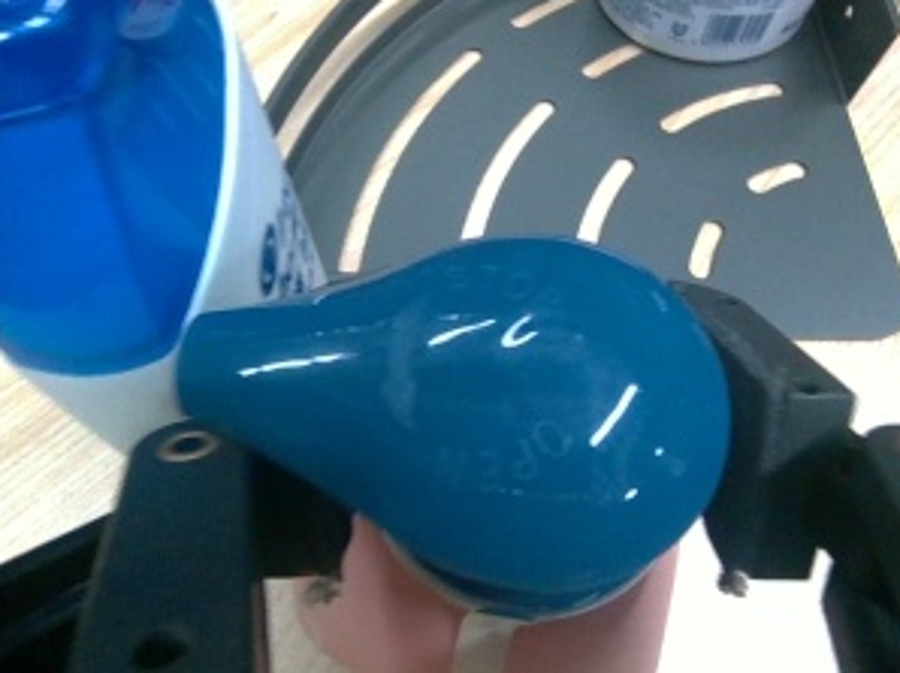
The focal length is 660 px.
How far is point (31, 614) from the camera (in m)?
0.07
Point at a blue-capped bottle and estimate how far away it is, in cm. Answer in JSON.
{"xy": [43, 137], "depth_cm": 5.6}
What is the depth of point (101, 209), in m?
0.06
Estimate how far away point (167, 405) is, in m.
0.07
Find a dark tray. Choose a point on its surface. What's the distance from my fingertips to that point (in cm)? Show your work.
Where the fingertips would meet: at (515, 322), depth ~ 11.2 cm
Dark tray: at (801, 258), depth ~ 23.1 cm
Ahead = object depth - fingertip depth = 23.1 - 11.2 = 11.9 cm
Right of the fingertips ~ 11.2 cm
Down from the fingertips ~ -2.1 cm
Straight-line distance = sqrt(ahead**2 + right**2 + down**2) = sqrt(11.9**2 + 11.2**2 + (-2.1)**2) = 16.5 cm
